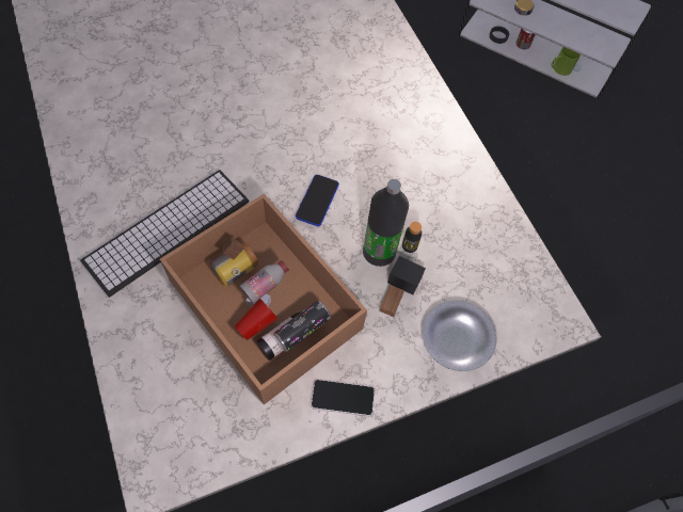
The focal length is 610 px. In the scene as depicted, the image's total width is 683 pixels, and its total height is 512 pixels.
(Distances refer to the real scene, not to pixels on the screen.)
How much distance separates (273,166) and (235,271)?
0.371 metres

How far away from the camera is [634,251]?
252.5cm

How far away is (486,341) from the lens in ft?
4.887

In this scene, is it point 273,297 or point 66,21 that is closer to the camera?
point 273,297

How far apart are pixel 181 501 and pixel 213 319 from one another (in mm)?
416

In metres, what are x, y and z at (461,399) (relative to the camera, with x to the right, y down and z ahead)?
(0.431, 0.515, 2.202)

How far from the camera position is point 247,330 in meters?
1.420

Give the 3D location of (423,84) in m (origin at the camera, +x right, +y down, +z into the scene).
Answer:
(0.251, -0.527, 1.888)

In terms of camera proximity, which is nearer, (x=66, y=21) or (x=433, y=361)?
(x=433, y=361)

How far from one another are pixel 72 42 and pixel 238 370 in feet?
3.923

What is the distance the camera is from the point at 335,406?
1.409 metres

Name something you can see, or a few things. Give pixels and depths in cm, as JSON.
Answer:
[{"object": "phone", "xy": [343, 398], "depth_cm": 141.9}, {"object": "cup", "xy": [255, 320], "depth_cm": 142.0}, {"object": "bottle", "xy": [385, 224], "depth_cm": 140.3}]

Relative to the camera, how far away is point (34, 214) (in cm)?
246.1

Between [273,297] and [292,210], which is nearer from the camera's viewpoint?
[273,297]

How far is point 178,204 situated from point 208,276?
8.91 inches

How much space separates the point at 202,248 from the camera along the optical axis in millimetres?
1510

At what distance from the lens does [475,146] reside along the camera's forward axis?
1788 mm

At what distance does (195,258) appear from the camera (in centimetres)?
152.8
